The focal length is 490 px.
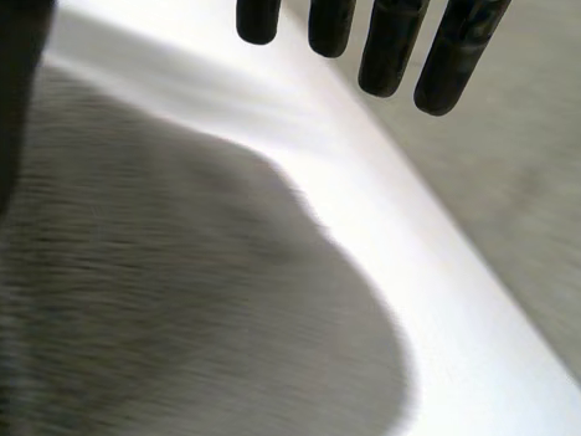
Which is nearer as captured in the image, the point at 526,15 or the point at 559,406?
the point at 559,406

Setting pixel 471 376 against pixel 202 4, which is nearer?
pixel 471 376

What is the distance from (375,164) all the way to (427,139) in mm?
133

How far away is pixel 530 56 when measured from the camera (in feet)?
2.14

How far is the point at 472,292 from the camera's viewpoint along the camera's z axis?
580 millimetres

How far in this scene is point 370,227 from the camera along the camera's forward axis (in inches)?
19.77

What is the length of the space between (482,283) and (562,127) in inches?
8.57

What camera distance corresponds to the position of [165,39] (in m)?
0.48

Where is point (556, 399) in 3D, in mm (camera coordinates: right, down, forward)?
(277, 189, 542)

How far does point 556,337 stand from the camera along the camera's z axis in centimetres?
63.2

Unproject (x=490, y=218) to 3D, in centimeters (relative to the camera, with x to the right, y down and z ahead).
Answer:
(26.6, 0.0, 67.9)

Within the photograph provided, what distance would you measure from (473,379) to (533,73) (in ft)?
1.37

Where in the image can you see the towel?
(163, 319)

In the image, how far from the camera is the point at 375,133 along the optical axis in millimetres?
741

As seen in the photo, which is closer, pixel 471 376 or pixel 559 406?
pixel 471 376

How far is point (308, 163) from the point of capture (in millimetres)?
503

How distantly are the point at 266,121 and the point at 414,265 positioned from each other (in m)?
0.21

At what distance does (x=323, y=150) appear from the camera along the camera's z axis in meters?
0.55
